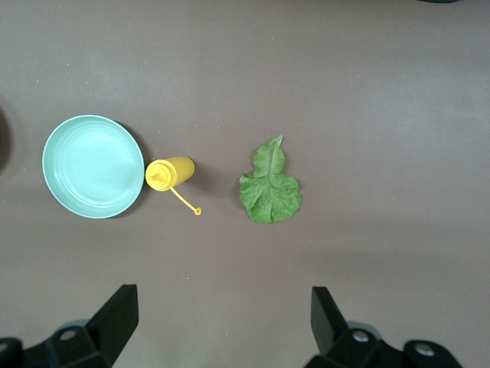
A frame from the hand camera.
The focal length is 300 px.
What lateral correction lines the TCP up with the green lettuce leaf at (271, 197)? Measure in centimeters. 6.2 centimeters to the right
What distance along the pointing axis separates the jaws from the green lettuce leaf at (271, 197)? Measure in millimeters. 414 millimeters
